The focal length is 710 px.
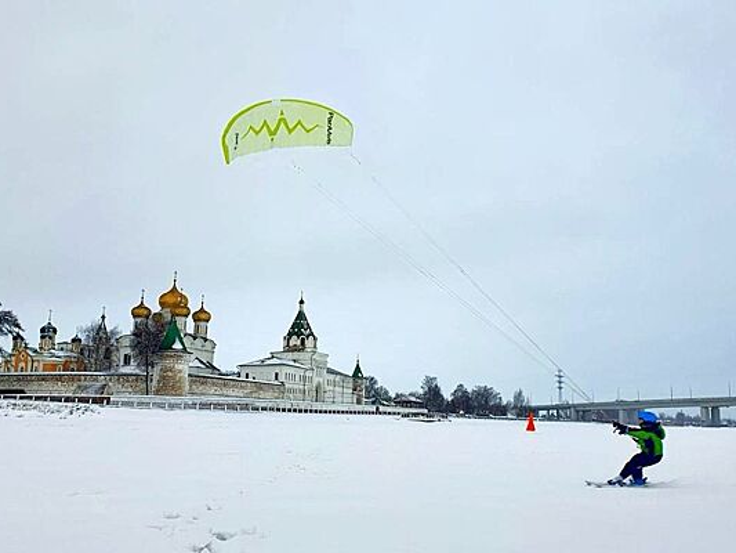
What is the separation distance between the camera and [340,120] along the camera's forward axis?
1799 centimetres

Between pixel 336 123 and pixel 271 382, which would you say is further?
pixel 271 382

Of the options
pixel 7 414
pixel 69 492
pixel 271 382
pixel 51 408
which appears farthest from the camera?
pixel 271 382

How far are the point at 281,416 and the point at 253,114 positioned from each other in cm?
2833

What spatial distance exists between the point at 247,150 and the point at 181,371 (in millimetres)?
50639

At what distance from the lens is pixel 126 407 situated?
4758 cm

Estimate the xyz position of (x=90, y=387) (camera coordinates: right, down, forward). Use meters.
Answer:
(-25.09, 10.05, 65.40)

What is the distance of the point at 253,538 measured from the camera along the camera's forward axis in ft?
18.7

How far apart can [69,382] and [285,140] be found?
57002mm

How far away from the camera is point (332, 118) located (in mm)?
17921

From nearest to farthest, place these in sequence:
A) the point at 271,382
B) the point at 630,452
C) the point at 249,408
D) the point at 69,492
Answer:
the point at 69,492 → the point at 630,452 → the point at 249,408 → the point at 271,382

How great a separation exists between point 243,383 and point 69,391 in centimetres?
1609

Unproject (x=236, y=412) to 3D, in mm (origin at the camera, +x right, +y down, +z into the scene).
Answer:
(-8587, 8914, 47128)

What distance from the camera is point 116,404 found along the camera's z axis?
49.1 metres

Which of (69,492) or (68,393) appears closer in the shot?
(69,492)

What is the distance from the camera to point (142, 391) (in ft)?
217

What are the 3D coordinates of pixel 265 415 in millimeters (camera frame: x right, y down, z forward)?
(-6307, 8580, 44408)

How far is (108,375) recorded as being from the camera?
66.7m

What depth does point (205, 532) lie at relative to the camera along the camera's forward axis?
5.81 meters

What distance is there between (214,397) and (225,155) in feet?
173

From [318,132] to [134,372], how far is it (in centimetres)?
5595

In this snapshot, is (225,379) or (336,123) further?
(225,379)

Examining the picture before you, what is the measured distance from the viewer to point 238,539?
5.63 meters
